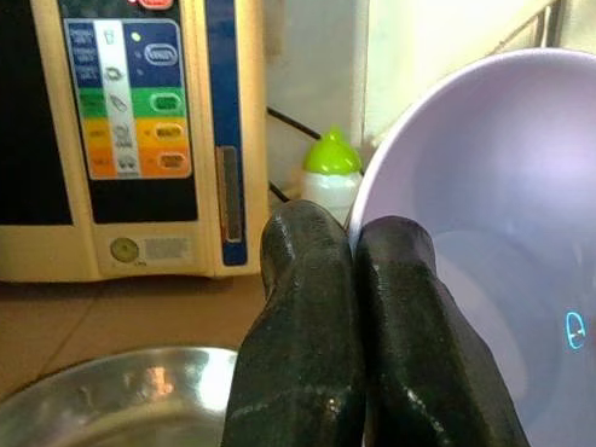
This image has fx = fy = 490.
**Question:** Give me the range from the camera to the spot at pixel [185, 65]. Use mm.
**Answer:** 303 mm

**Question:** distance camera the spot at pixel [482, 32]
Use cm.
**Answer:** 46.7 cm

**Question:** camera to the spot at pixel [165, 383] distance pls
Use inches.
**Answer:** 10.1 in

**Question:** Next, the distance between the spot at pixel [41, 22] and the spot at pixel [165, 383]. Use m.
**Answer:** 0.222 m

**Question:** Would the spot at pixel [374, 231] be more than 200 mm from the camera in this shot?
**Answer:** no

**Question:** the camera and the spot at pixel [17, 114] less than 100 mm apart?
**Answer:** no

